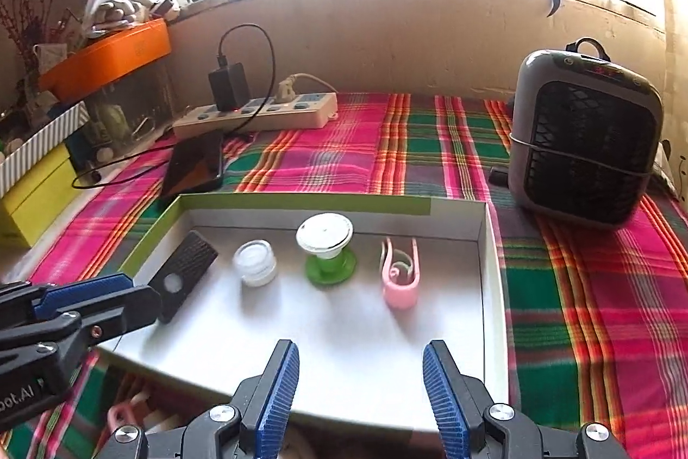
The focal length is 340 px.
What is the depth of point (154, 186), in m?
0.343
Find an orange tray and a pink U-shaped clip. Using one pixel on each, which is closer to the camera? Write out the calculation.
Orange tray: at (135, 48), depth ≈ 37.2 cm
Pink U-shaped clip: at (401, 271), depth ≈ 20.0 cm
Comparison: 20.0 < 37.2
Answer: pink U-shaped clip
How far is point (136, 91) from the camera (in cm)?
44.5
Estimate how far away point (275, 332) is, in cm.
19.1
